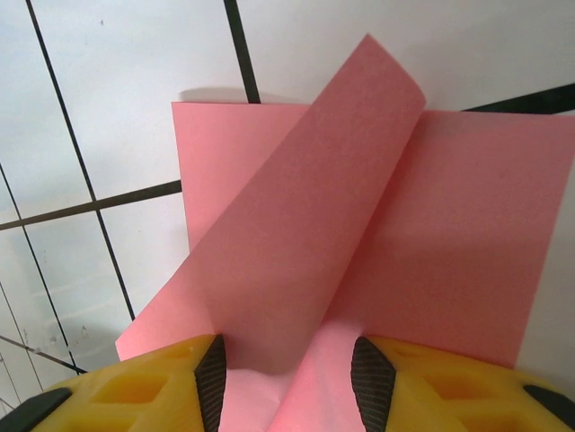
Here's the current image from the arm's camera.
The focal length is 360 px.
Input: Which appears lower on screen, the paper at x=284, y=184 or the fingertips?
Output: the fingertips
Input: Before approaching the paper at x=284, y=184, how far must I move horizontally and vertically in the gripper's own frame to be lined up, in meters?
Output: 0.003 to the left and 0.043 up
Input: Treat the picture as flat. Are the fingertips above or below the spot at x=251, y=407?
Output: above
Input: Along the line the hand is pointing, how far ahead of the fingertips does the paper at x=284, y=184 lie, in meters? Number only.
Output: 0.009
